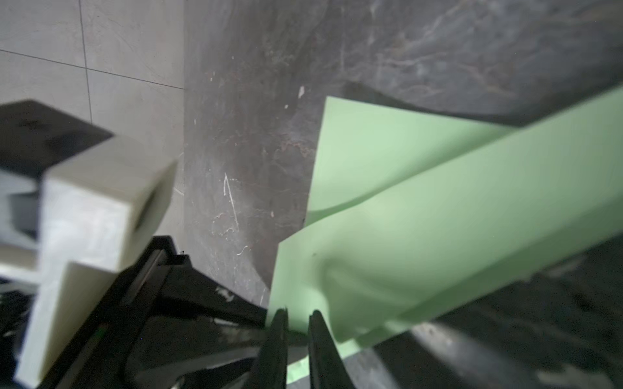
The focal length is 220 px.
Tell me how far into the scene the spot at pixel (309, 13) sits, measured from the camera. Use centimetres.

About 11.4 centimetres.

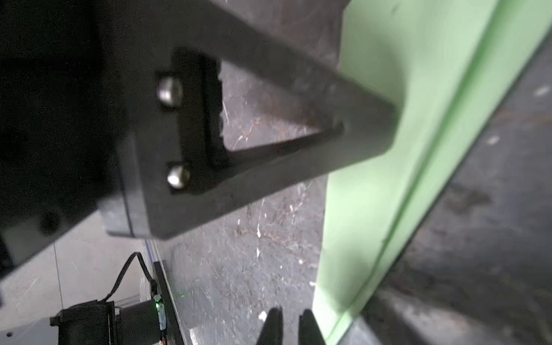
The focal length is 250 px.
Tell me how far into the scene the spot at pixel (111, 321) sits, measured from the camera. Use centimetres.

About 36.4 centimetres.

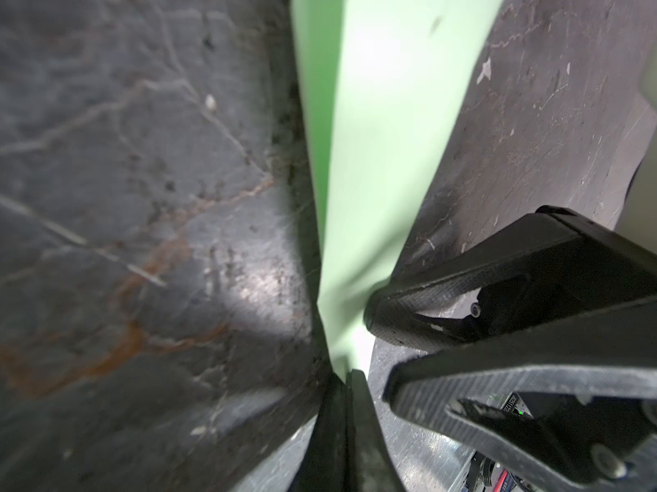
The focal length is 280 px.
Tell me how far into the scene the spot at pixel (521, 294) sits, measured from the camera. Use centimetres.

About 10.0 centimetres.

